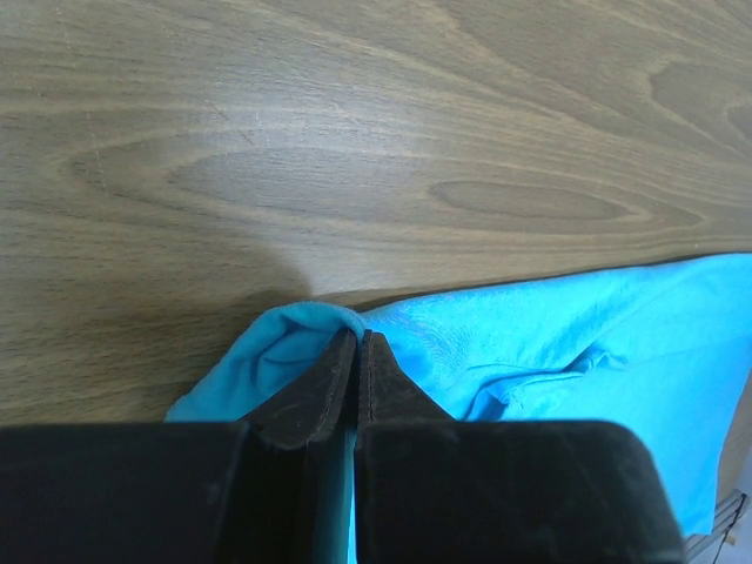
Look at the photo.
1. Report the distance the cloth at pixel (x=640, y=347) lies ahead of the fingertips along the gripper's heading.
3.5 in
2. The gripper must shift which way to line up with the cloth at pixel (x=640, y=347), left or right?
Right
